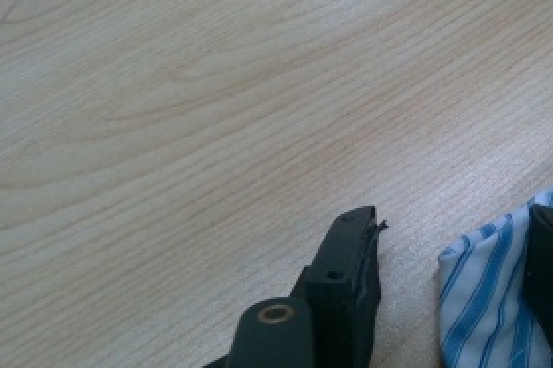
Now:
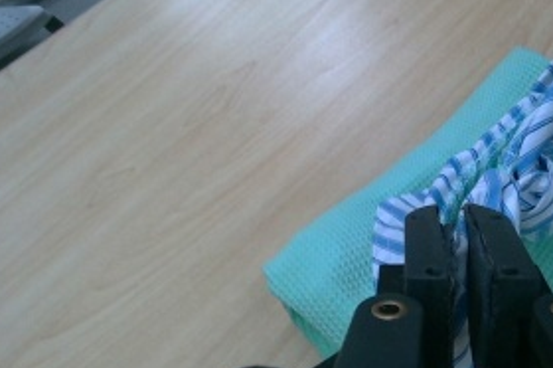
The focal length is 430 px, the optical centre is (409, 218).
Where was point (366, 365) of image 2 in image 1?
on the gripper
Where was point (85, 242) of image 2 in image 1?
out of view
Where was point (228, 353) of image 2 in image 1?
out of view
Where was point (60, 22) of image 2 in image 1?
out of view
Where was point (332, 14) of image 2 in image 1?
out of view
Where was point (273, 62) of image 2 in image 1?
out of view
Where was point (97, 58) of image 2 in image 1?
out of view
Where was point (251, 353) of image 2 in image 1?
out of view
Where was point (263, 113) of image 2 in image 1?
out of view
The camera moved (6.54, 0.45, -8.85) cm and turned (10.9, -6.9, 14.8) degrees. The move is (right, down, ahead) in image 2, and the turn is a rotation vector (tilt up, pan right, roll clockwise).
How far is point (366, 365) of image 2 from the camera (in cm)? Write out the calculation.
Match in image 1: it moves with the camera, so can't triangulate
Estimated depth ~ 5.9 cm
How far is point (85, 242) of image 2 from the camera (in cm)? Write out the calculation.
Match in image 1: out of view, so can't triangulate
Estimated depth ~ 22.7 cm
